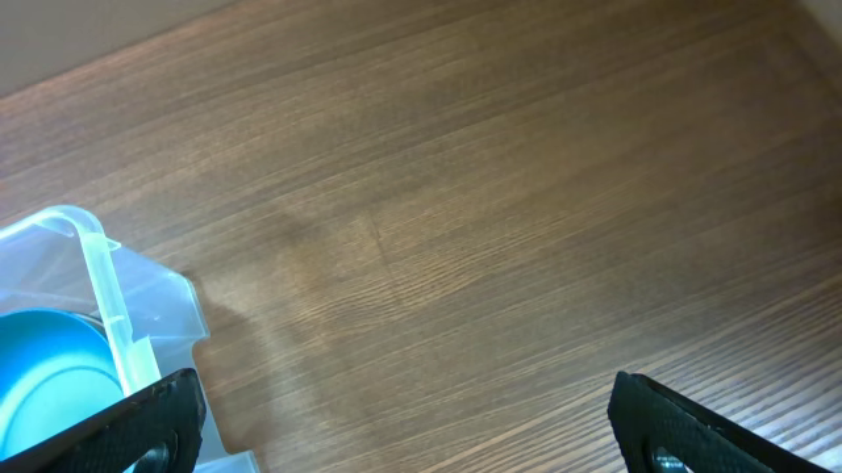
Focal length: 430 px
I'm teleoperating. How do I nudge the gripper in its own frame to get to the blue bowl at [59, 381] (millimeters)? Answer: left 287; down 176; forward 185
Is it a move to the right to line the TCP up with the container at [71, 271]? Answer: no
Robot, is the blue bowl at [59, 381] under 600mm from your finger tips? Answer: yes
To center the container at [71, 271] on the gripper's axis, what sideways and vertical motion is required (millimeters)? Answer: left 256; down 82
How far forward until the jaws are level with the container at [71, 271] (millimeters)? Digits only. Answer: 198
